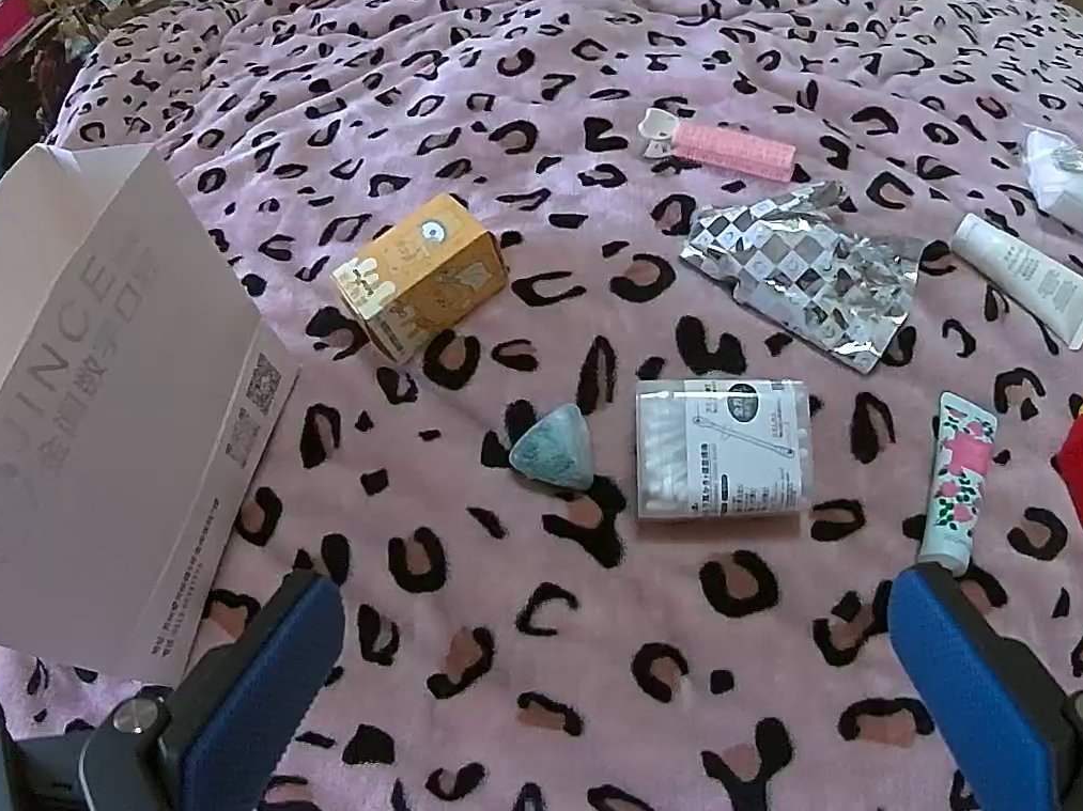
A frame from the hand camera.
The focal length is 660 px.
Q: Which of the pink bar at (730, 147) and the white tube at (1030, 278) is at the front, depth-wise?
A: Looks like the white tube.
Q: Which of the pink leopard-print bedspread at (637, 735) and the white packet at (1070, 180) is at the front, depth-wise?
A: Looks like the pink leopard-print bedspread.
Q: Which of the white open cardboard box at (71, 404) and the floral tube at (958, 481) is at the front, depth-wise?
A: Looks like the white open cardboard box.
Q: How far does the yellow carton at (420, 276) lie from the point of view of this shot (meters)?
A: 0.320m, roughly.
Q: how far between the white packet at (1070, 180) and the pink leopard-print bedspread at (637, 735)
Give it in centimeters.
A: I get 43.6cm.
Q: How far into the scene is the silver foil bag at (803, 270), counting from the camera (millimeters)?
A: Looks like 331mm.
